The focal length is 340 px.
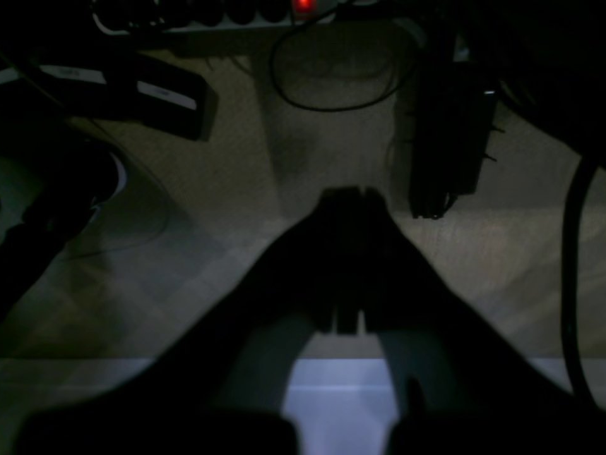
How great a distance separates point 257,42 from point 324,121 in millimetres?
160

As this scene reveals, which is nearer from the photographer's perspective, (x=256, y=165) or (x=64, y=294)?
(x=256, y=165)

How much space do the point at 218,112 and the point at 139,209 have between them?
0.321 metres

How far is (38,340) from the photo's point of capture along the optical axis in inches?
49.79

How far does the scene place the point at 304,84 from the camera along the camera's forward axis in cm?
57.0

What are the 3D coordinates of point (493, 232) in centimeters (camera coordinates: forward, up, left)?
(74.7, -1.2, -44.2)

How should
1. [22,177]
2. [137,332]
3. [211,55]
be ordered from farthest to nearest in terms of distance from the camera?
[137,332], [22,177], [211,55]

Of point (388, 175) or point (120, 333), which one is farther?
point (120, 333)

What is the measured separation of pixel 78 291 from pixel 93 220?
322 mm

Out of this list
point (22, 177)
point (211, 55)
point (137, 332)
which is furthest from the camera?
point (137, 332)

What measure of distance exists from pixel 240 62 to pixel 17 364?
137.0 centimetres

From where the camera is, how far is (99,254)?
92.0cm

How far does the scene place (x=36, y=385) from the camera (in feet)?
4.038

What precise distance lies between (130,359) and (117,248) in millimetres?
564

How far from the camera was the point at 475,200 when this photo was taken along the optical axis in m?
0.698

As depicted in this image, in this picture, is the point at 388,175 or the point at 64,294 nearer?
the point at 388,175

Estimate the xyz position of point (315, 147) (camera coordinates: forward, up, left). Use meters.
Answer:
(0.641, 0.148, -0.025)

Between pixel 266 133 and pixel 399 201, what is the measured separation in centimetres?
29.5

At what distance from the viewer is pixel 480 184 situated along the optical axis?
0.672 m

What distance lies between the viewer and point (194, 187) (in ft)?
2.431

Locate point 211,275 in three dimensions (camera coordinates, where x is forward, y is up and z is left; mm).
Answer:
(924, -125, 234)

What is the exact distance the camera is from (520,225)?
2.385 feet

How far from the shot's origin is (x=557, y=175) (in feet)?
2.098
